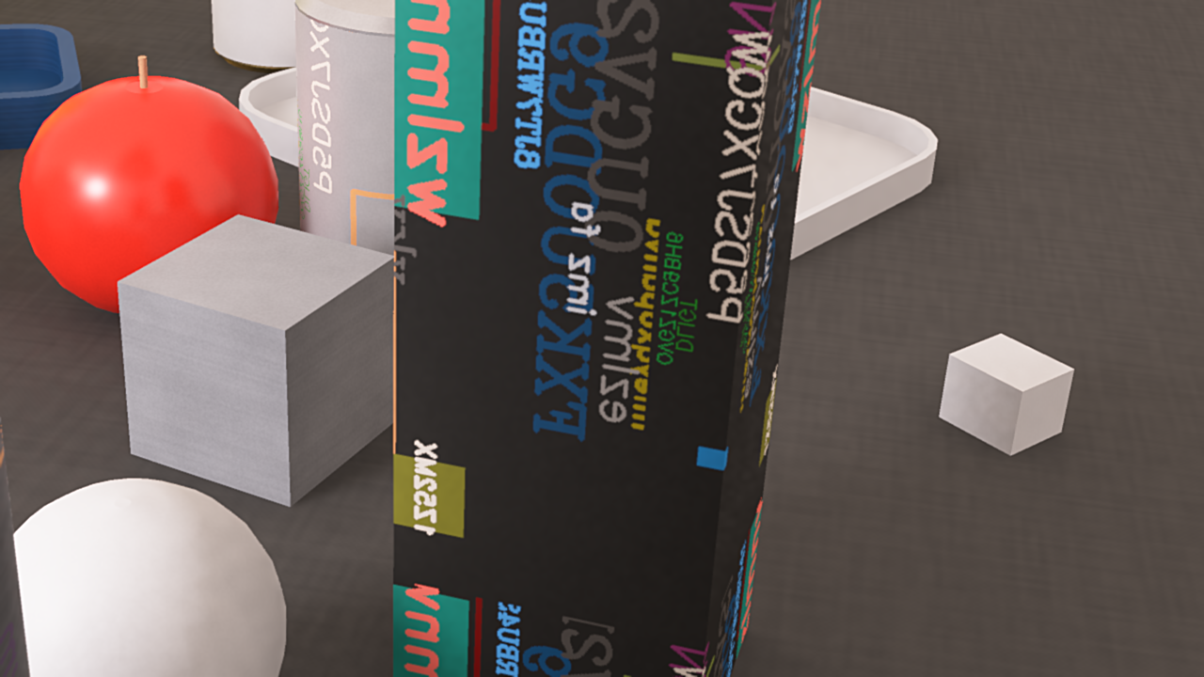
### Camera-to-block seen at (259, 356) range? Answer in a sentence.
Measured from the camera, the block seen at (259, 356) is 47.5 cm away.

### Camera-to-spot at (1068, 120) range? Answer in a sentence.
Measured from the camera, the spot at (1068, 120) is 82.0 cm away.

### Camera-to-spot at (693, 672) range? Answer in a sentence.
Measured from the camera, the spot at (693, 672) is 38.2 cm away.

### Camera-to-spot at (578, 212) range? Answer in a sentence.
Measured from the camera, the spot at (578, 212) is 34.1 cm away.

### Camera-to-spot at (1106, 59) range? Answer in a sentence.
Measured from the camera, the spot at (1106, 59) is 90.8 cm away.

